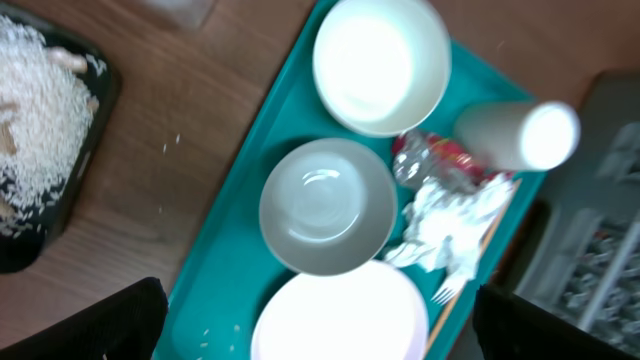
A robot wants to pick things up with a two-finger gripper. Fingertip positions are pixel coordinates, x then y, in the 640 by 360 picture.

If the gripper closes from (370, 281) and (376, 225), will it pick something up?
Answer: No

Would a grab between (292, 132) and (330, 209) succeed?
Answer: Yes

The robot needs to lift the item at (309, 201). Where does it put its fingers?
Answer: [[296, 131], [330, 209]]

